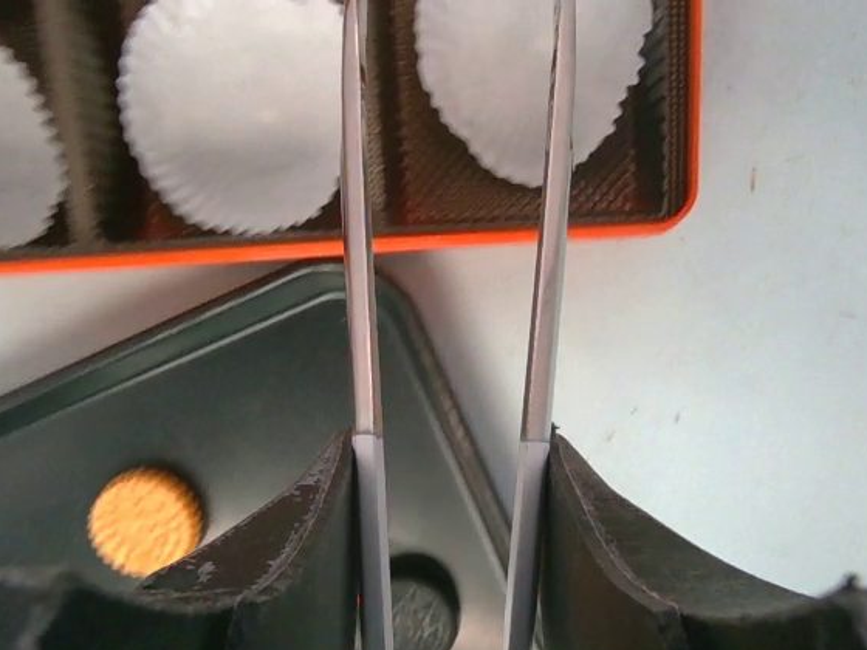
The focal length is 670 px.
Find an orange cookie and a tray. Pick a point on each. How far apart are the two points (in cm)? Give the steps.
Orange cookie: at (147, 519), depth ≈ 29.2 cm
Tray: at (215, 398), depth ≈ 29.2 cm
Difference in the image plane ≈ 6.1 cm
Depth difference = 29.2 - 29.2 = 0.0 cm
Distance = √(difference in the image plane² + depth difference²) = √(6.1² + 0.0²) = 6.1 cm
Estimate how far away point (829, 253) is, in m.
0.27
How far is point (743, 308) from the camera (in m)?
0.27
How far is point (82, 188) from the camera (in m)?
0.23
